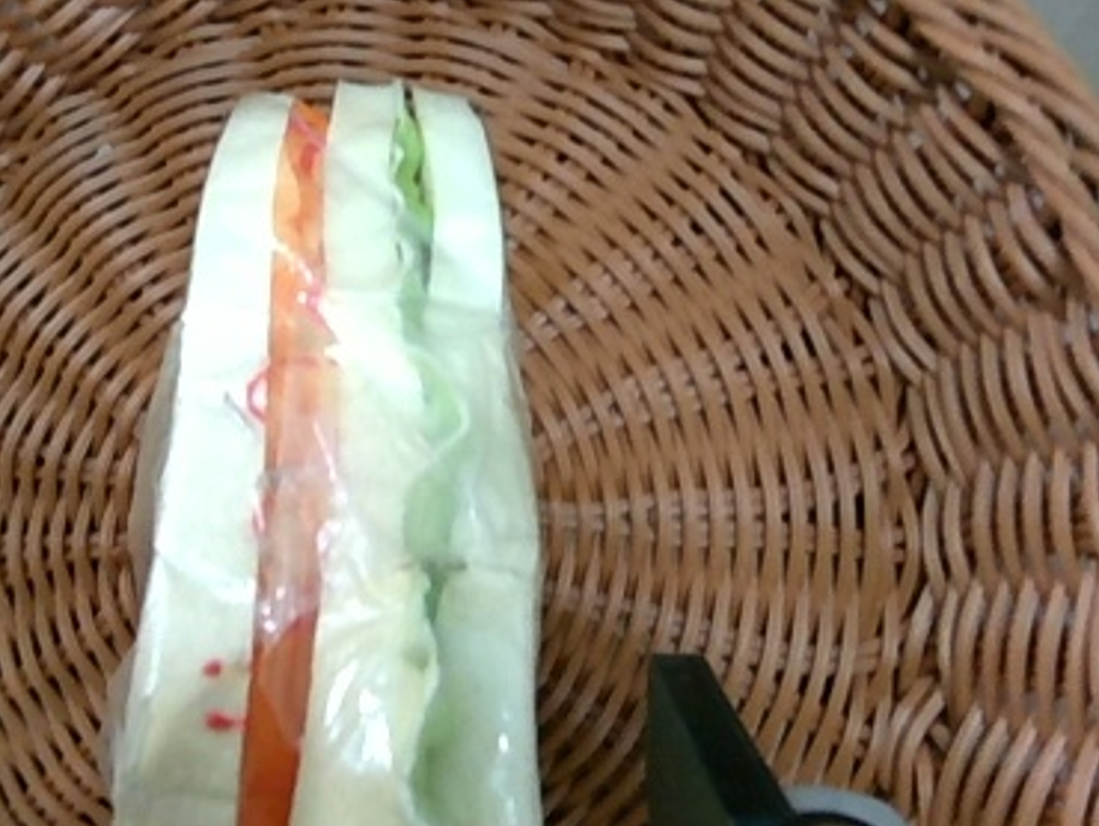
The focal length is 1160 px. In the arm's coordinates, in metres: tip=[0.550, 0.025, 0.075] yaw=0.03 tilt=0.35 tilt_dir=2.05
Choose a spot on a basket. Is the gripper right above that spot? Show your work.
Basket: at (856, 268)
Where the gripper would land: (301, 623)
Error right in the picture ≈ 0.094 m
Error up in the picture ≈ 0.055 m
Picture right, in the arm's axes = (cos(yaw), sin(yaw)) = (cos(0.03), sin(0.03)) = (1.000, 0.030)
Picture up, in the arm's axes = (-sin(yaw), cos(yaw)) = (-0.030, 1.000)
Move = error right · picture right + error up · picture up = 0.094 · (1.000, 0.030) + 0.055 · (-0.030, 1.000) = (0.092, 0.058) m
Goal = tip + move = (0.550, 0.025) + (0.092, 0.058) = (0.642, 0.083) m
Length of the move = √(0.092² + 0.058²) = 0.109 m
Lined up (within 0.02 m)? 0.109 ≥ 0.02, so no
